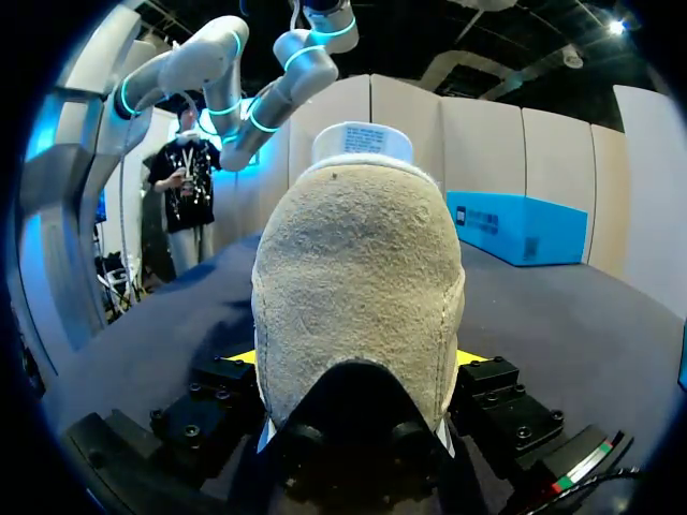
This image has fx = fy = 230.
Say the depth of the surface at 191,281. Answer in centimetres.
=> 29.5
Give me the range from the camera to the surface at 371,361. Answer in centimetres.
=> 6.1
camera to the surface at 337,206 longer than camera to the surface at 245,208? Yes or no?
=> no
Check whether the surface at 247,215 lies at a greater depth than the surface at 520,324. Yes or no?
=> yes
distance camera the surface at 295,373
Answer in centimetres.
=> 6.2
Determine the distance from the surface at 245,208 to the surface at 520,324. Answer in centimetres.
=> 207.8
Find the distance between the surface at 247,215 and the surface at 295,373. Answer in centimetres.
=> 207.1
